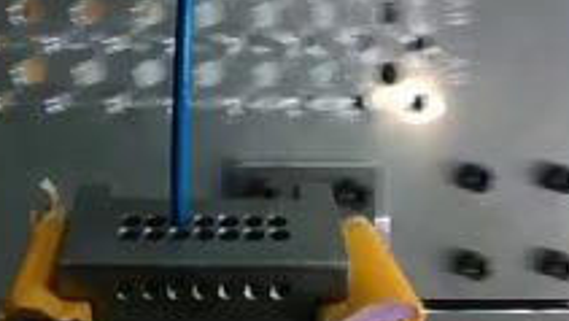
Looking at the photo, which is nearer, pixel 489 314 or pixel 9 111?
pixel 9 111

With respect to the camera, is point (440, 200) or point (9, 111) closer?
point (9, 111)

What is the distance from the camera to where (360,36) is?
27.3 cm

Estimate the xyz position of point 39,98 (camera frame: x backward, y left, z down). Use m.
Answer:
(-0.260, 0.081, -0.020)

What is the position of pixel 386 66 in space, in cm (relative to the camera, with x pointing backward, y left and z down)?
(-27.6, -3.4, -3.2)

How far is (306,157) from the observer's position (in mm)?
277

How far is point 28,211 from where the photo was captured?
26.5 centimetres

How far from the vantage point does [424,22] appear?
27.6 centimetres

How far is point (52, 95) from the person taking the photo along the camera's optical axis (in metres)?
0.261

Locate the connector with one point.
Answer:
(206, 246)

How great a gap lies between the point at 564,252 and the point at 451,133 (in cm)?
5.8

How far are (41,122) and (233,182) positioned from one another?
67 millimetres

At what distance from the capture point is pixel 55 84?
26.0cm

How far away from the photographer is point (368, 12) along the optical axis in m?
0.273

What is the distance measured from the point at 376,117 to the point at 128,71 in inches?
3.34

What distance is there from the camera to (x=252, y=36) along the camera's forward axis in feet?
0.879

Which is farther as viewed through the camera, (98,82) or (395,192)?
(395,192)

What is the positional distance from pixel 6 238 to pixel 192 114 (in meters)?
0.075
